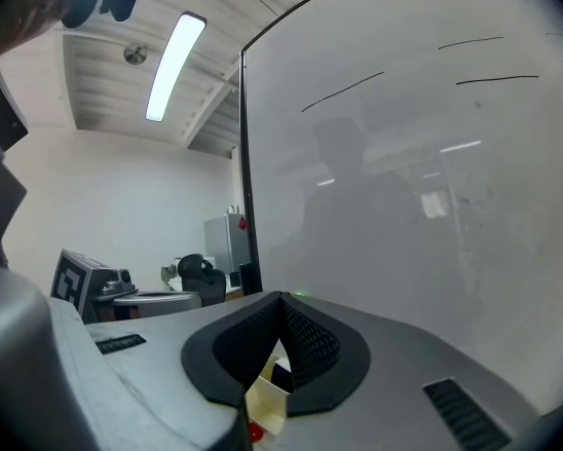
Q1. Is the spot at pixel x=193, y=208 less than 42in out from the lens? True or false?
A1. false

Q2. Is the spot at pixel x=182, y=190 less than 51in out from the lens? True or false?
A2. false

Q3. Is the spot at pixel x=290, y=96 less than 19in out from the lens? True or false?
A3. true

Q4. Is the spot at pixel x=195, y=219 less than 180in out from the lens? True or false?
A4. true

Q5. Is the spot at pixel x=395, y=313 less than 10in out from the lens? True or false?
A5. true

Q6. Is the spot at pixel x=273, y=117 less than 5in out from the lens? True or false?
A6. false

